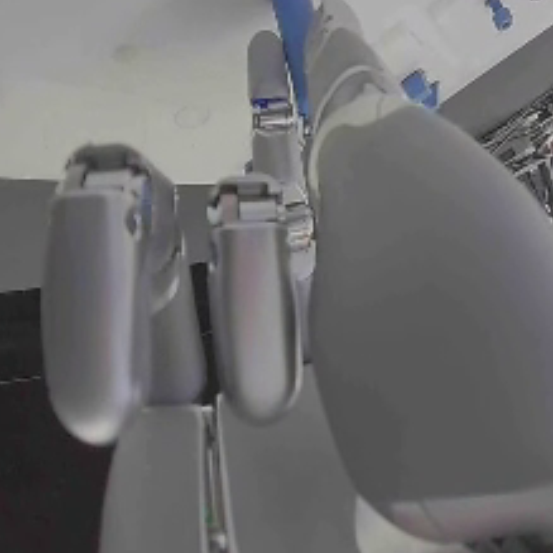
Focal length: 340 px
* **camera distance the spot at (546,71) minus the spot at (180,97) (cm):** 14.1
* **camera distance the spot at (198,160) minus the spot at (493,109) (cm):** -13.9
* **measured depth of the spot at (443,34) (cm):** 18.8
